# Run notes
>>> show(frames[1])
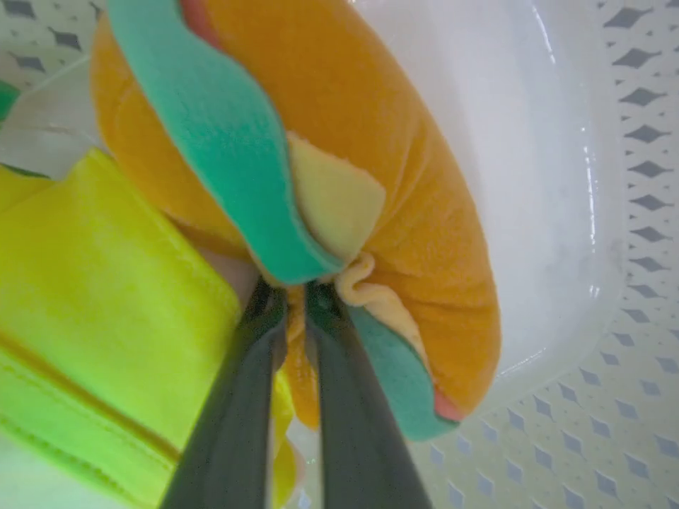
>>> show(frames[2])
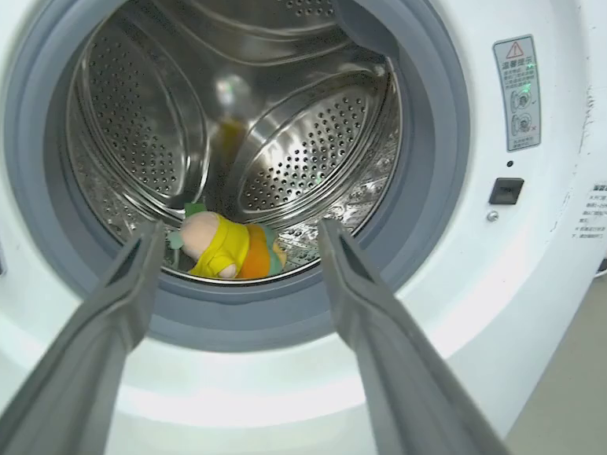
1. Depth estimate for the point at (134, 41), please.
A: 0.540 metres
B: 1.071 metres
A
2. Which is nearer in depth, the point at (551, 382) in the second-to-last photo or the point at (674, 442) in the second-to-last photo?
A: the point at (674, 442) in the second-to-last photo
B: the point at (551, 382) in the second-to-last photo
A
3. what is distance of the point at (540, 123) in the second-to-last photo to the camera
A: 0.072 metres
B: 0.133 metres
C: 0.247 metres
B
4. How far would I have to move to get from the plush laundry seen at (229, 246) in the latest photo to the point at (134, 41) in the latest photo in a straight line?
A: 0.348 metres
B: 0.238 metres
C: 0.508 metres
A
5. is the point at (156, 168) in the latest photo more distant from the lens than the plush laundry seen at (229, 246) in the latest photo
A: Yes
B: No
A
